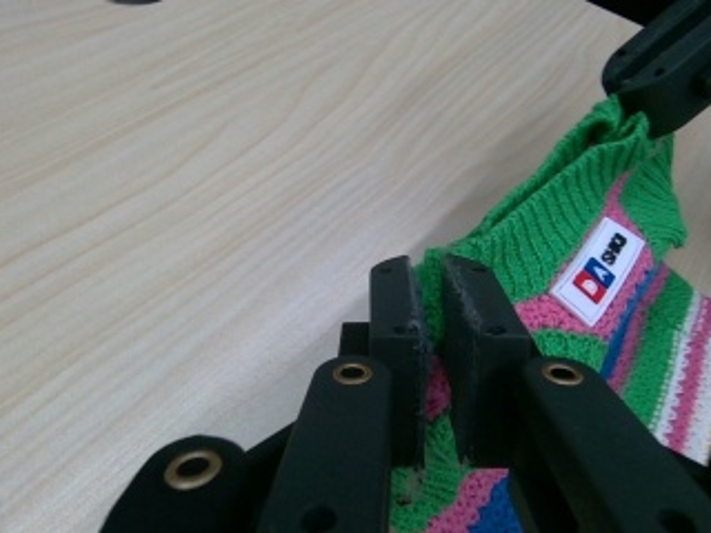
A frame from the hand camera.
3D distance between pixel <612, 76> and pixel <701, 52>	1.0 inches.
pixel <612, 76> depth from viewpoint	5.9 inches.
farther object (pixel <614, 87> | pixel <218, 129>)	Pixel <218, 129>.
depth order pixel <1, 185> vs pixel <598, 509> - farther	Pixel <1, 185>.
